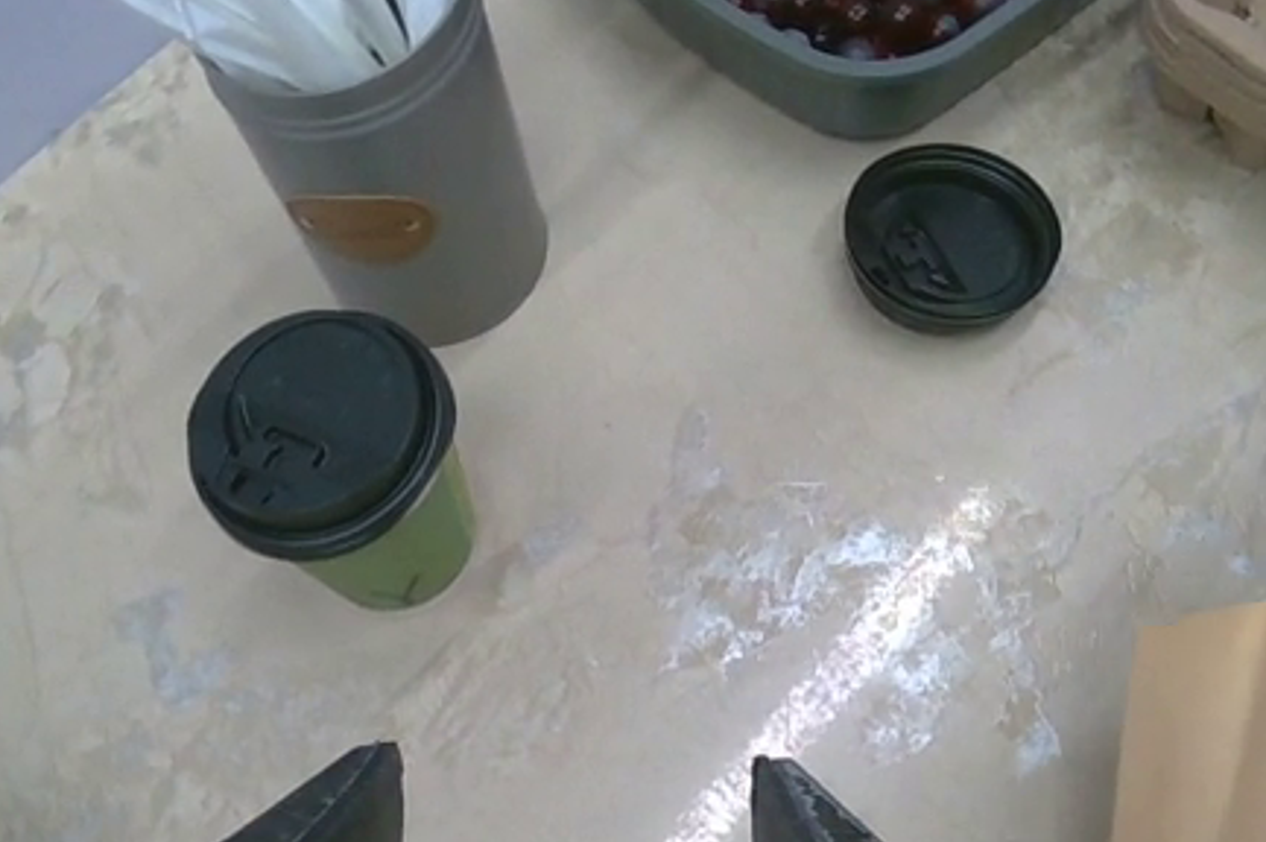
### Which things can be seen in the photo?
Lidded green cup, loose black lid, grey canister with white-wrapped items, container of dark red contents, brown cardboard items, gripper fingers

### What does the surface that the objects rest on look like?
It is a beige, mottled surface with shiny patches.

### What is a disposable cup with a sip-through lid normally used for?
It is normally used for carrying and drinking hot drinks such as coffee.

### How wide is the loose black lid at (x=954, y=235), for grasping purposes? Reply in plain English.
The loose black lid at (x=954, y=235): about 9.2 cm.

